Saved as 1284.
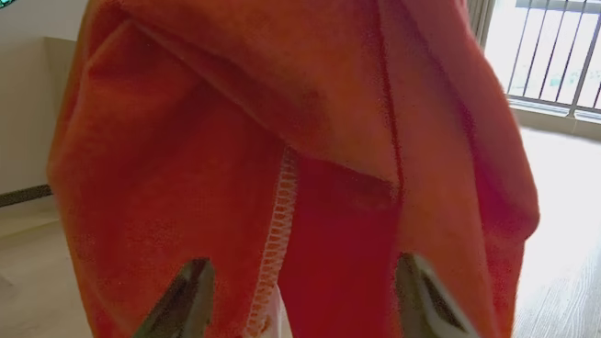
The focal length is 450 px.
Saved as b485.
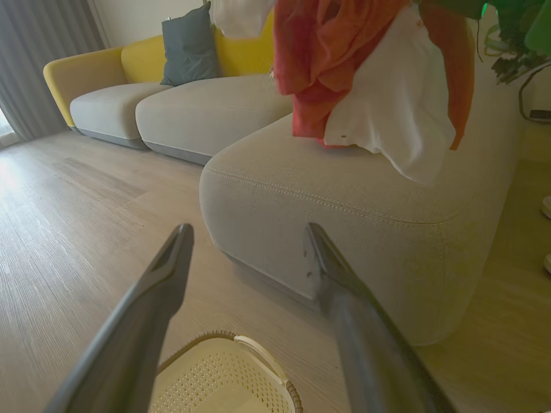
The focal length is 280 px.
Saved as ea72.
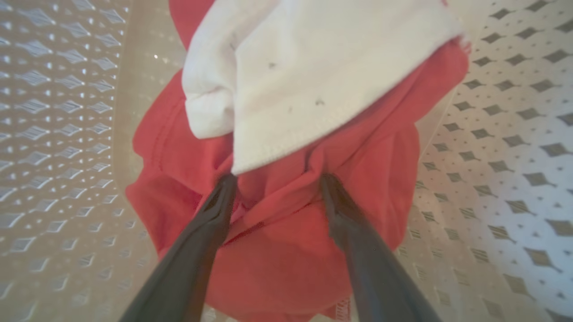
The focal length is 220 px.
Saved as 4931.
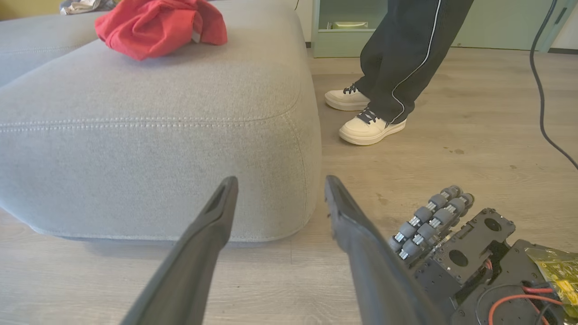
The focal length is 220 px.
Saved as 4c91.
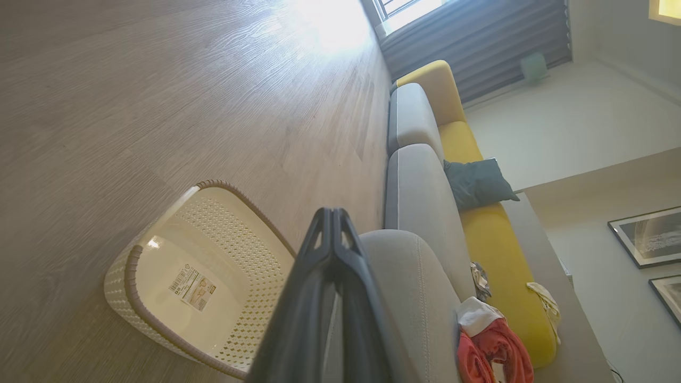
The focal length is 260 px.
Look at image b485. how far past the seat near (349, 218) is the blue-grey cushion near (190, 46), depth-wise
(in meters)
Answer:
The blue-grey cushion near (190, 46) is farther by 1.2 meters.
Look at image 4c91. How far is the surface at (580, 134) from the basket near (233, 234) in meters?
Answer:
Around 3.0 meters, point to point.
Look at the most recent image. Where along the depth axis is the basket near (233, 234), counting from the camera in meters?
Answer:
0.5 meters or so.
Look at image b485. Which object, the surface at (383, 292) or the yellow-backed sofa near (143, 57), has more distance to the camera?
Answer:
Farther: the yellow-backed sofa near (143, 57)
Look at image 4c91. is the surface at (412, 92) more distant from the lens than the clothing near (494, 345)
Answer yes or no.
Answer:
Yes.
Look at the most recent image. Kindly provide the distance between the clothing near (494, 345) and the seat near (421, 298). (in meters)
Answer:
Best guess: 0.2 meters.
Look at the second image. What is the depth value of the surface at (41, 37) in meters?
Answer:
I'd say 2.5 meters.
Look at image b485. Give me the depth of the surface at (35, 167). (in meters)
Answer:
Around 1.9 meters.
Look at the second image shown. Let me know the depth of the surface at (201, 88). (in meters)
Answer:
Roughly 1.4 meters.
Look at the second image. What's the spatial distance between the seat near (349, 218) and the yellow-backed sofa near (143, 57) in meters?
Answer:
Somewhere around 2.4 meters.
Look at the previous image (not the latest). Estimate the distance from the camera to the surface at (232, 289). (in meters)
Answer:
Roughly 0.4 meters.
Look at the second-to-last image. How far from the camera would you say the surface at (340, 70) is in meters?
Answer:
It's 1.4 meters away.
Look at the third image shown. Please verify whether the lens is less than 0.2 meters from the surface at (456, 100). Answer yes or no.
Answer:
Yes.
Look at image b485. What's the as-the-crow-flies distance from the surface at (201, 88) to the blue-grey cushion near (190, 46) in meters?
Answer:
Looks like 0.4 meters.
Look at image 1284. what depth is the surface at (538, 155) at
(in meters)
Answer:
2.5 meters.
